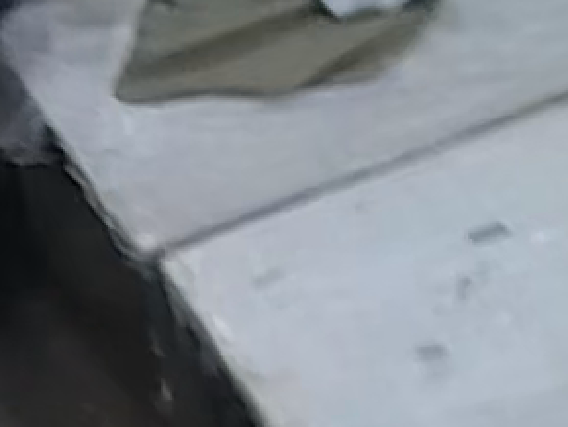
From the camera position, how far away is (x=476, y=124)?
1503 millimetres

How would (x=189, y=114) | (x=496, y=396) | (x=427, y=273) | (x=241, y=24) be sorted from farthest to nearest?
(x=241, y=24)
(x=189, y=114)
(x=427, y=273)
(x=496, y=396)

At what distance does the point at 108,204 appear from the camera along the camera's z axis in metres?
1.448

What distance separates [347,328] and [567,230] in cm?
29.1

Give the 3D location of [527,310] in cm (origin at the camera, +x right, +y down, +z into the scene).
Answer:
(27.0, 10.8, 122.2)

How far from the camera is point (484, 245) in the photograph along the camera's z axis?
1.307 metres

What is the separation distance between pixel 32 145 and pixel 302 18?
0.470m

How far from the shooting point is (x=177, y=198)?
1389 millimetres

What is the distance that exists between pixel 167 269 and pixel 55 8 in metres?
0.760

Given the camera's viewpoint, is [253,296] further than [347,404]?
Yes

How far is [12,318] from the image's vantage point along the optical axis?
214.0cm

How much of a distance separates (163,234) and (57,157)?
0.356m

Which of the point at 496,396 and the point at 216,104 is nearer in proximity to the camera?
the point at 496,396

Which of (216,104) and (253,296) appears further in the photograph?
(216,104)

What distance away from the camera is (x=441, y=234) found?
1333 millimetres

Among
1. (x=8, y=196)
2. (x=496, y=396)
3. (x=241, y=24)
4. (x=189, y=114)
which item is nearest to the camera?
(x=496, y=396)

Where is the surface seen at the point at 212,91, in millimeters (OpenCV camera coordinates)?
(-108, -184, 1642)

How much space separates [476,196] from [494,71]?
0.261m

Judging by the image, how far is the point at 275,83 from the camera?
1.649 meters

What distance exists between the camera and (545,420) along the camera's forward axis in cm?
109.7

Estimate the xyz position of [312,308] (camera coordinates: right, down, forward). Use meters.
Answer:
(0.033, 0.112, 1.283)

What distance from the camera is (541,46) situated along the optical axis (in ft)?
5.187
